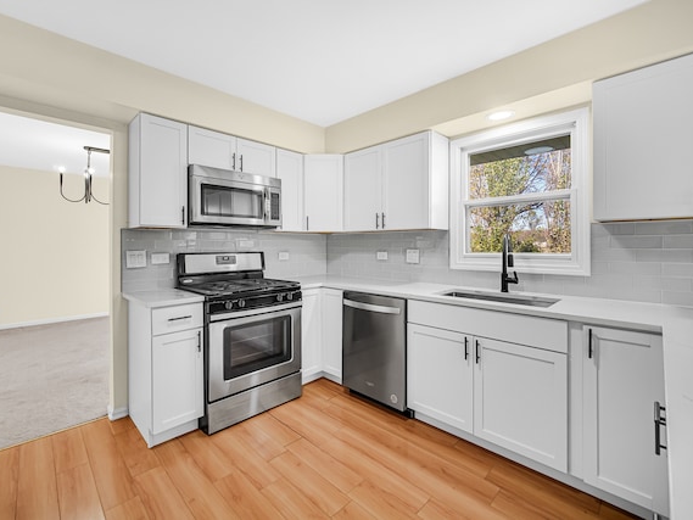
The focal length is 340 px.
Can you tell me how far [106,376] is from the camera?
330 centimetres

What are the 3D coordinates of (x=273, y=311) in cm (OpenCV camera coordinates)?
(-59, 41, 269)

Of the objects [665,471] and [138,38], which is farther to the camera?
[138,38]

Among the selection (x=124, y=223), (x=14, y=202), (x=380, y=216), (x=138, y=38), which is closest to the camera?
(x=138, y=38)

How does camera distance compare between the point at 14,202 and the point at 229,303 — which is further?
the point at 14,202

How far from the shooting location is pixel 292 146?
10.9ft

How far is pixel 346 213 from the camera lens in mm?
3401

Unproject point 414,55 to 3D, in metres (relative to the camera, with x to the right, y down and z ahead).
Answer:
(0.46, -1.38, 2.28)

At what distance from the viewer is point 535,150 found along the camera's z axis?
260cm

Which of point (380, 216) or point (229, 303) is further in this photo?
point (380, 216)

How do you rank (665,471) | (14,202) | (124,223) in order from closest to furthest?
1. (665,471)
2. (124,223)
3. (14,202)

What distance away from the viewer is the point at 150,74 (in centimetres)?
236

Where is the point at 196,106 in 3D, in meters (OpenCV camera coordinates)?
(-1.17, -1.20, 2.60)

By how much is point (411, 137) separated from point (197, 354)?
2.40 m

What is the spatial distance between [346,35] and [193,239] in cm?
199

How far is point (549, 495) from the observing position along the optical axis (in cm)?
181

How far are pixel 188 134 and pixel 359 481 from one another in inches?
105

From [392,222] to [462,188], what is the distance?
2.18 ft

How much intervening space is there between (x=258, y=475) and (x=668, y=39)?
3.21 meters

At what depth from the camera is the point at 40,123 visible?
11.0ft

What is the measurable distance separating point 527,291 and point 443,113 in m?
1.50

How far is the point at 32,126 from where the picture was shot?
3.42m

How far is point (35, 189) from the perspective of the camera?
5.20 metres
